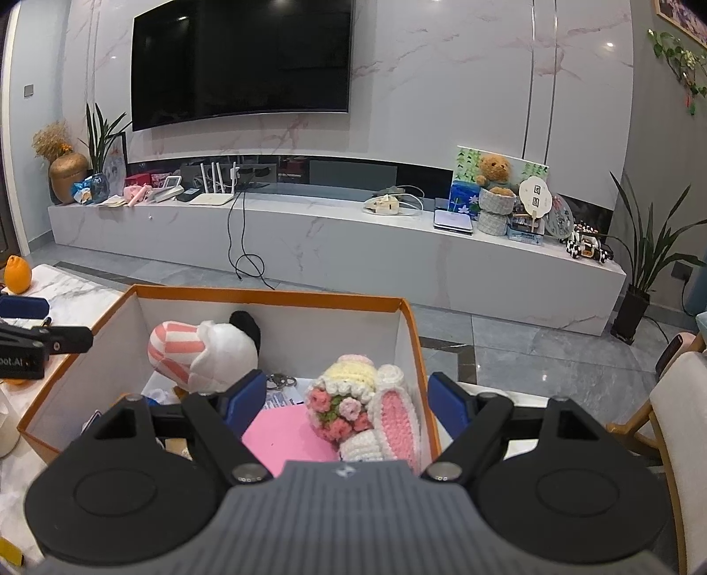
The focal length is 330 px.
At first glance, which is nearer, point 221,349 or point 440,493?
point 440,493

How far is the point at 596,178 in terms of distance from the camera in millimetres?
1099

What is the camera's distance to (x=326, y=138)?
4.310 feet

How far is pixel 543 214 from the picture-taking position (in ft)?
3.85

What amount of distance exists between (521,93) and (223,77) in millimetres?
1294

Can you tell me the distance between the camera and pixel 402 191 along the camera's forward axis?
1426 millimetres

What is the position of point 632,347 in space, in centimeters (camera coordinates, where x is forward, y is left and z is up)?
(113.8, -129.8, -24.8)

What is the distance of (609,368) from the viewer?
1036mm

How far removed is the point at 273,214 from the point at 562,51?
56.76 inches

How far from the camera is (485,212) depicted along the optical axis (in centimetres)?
121.5

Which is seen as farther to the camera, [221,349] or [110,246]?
[110,246]

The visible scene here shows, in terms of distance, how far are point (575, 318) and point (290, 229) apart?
1.30 metres

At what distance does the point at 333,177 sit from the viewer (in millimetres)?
1447

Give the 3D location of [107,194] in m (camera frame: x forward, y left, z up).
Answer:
(1.502, 1.534, 0.615)

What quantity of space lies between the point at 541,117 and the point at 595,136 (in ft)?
0.89

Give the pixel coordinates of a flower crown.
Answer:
(367, 407)

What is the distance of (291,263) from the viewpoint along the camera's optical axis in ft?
4.54

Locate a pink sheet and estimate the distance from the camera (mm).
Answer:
[287, 436], 246 mm
